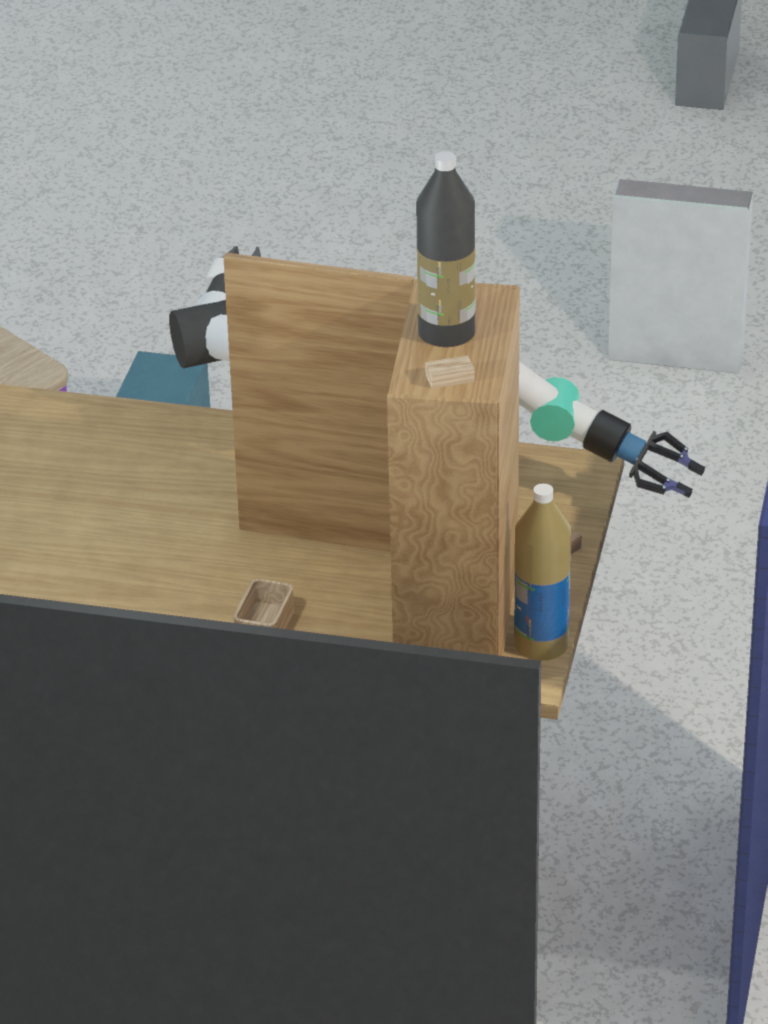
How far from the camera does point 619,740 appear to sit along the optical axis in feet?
20.186

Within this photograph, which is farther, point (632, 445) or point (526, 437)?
point (526, 437)

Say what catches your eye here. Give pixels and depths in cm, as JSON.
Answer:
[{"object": "tray", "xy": [266, 604], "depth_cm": 527.3}, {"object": "bottle", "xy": [445, 257], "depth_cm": 479.0}]

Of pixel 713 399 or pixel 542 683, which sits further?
pixel 713 399

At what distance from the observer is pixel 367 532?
5.367m

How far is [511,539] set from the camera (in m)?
5.179

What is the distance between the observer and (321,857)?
503.0cm

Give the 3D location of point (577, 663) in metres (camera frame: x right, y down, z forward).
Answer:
(0.382, 0.299, 6.337)

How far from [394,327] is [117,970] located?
3.804ft

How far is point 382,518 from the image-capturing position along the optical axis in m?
5.341

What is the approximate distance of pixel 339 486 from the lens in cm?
532.3

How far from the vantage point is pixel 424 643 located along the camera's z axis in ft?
16.627

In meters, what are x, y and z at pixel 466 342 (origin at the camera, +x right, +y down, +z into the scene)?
(0.126, -0.259, 4.897)

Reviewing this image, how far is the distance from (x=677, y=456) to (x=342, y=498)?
56.3 centimetres

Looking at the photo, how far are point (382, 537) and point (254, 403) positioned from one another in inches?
12.63

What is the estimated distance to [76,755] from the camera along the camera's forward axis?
16.438 feet

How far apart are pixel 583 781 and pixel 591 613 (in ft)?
1.650

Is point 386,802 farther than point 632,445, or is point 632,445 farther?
point 632,445
